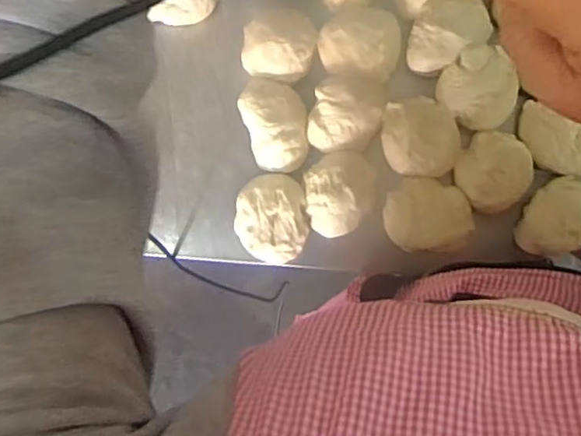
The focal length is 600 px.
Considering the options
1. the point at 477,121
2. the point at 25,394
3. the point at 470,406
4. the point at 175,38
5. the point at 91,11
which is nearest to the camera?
the point at 25,394

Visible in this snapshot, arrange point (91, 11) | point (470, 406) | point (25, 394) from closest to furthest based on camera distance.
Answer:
point (25, 394) < point (91, 11) < point (470, 406)

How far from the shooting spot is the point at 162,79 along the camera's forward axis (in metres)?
0.611

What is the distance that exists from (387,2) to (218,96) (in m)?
0.182

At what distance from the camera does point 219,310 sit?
1423mm

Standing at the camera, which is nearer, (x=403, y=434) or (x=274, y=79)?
(x=403, y=434)

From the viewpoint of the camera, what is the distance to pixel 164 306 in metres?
1.394

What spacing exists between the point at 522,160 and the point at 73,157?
0.400m

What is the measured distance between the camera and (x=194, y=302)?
1.411 metres

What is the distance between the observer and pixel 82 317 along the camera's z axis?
22.5cm

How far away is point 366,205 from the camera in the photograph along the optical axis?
0.547 meters

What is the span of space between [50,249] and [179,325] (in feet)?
4.022

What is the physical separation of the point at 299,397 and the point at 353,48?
363mm

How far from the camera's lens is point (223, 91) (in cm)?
59.2

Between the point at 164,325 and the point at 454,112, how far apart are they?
3.377 ft

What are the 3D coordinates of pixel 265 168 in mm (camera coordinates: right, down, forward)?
(-24, -47, 570)

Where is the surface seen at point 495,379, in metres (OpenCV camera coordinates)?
(0.091, 0.071, 0.270)

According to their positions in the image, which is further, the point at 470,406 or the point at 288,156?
the point at 288,156

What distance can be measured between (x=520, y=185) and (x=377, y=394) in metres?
0.327

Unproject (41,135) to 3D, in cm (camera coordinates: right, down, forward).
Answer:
(-9.5, -3.2, 22.7)

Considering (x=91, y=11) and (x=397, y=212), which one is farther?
(x=397, y=212)

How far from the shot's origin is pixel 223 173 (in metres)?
0.593

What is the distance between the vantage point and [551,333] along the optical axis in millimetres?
284
